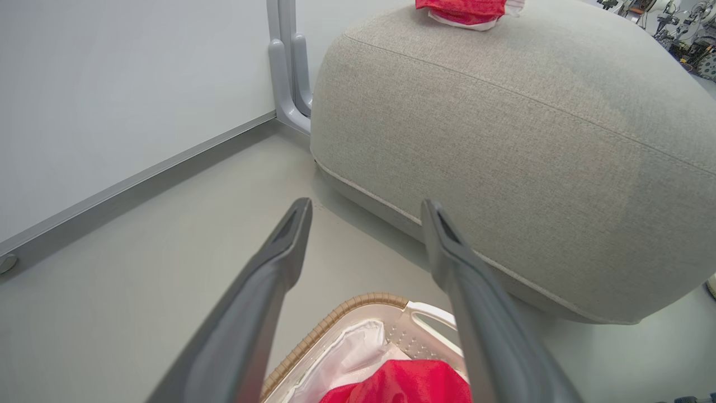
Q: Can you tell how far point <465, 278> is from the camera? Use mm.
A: 77
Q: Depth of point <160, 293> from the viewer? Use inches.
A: 15.0
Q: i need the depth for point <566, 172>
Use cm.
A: 27.1
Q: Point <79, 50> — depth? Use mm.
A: 319
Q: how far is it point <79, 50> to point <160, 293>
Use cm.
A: 33.7
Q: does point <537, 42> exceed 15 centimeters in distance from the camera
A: Yep.
